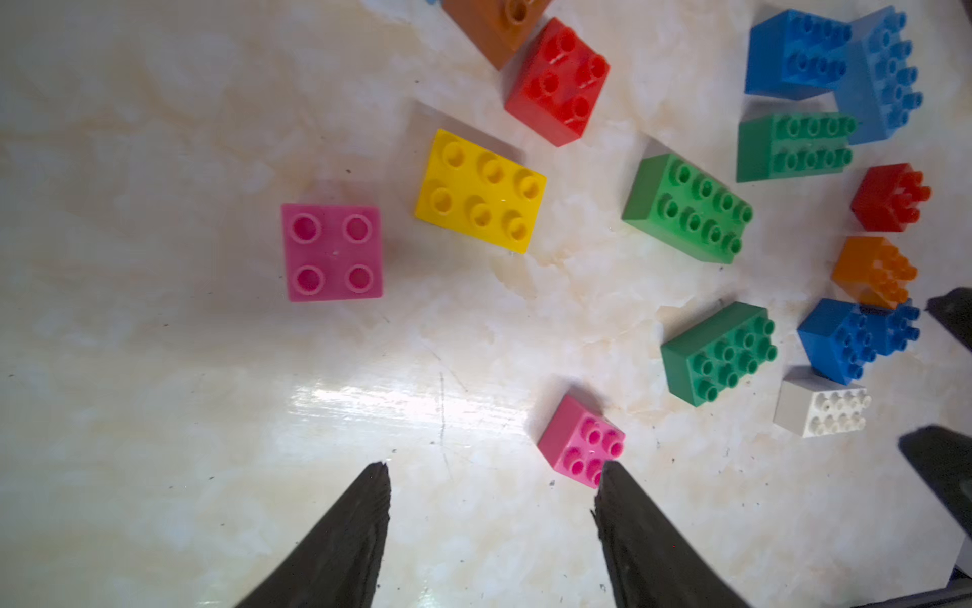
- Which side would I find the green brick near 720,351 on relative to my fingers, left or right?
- For the green brick near 720,351, it's right.
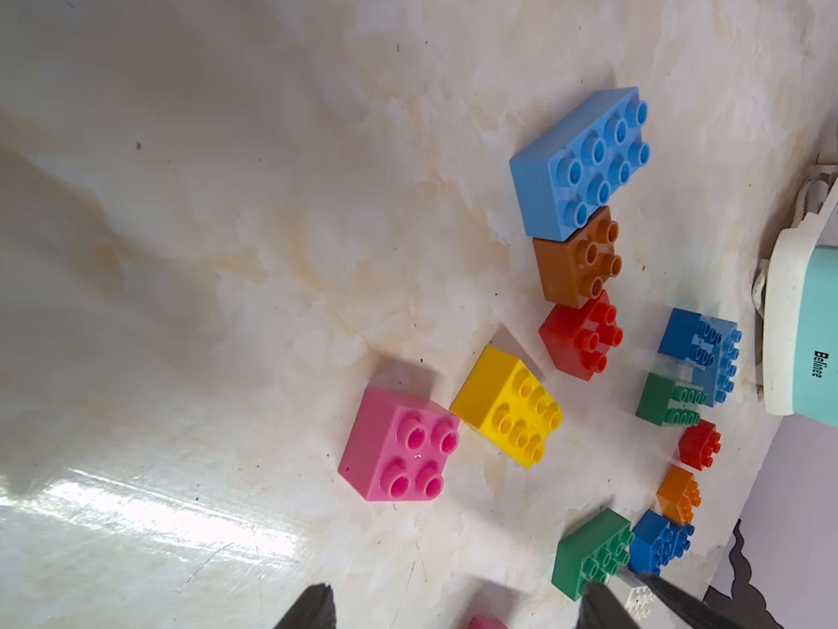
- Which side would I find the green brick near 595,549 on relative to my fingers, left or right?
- For the green brick near 595,549, it's right.
